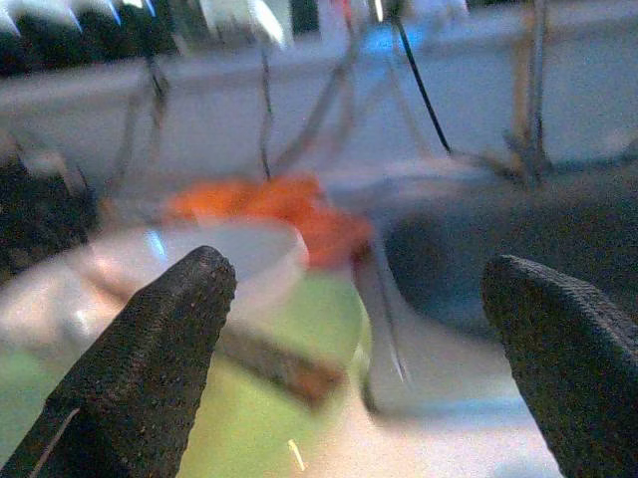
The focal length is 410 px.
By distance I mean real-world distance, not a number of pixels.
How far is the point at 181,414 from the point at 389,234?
42.4cm

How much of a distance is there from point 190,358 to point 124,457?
0.022m

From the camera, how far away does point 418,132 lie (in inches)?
22.86

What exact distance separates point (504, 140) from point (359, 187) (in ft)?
0.718

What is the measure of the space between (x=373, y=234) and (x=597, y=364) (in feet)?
1.340

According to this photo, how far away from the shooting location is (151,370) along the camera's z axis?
0.063 metres

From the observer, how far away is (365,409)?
204mm

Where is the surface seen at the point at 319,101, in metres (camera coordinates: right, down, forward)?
(-0.005, -0.195, 0.565)

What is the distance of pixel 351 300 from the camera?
0.285 metres

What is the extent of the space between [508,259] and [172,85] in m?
0.591

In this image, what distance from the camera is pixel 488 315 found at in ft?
0.324

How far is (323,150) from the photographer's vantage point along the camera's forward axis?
0.598 m

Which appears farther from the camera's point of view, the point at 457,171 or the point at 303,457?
the point at 457,171

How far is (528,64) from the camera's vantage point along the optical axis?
0.526 meters

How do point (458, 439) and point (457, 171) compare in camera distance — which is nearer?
point (458, 439)

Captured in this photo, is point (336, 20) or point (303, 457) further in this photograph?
point (336, 20)

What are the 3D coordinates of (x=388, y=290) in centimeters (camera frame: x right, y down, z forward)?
(5.3, 4.2, 33.1)

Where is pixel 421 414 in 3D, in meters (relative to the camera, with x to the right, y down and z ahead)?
(0.048, 0.086, 0.197)

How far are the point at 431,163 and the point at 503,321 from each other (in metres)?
0.536

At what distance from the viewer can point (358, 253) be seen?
414 millimetres

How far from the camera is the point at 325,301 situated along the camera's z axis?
28.9 cm
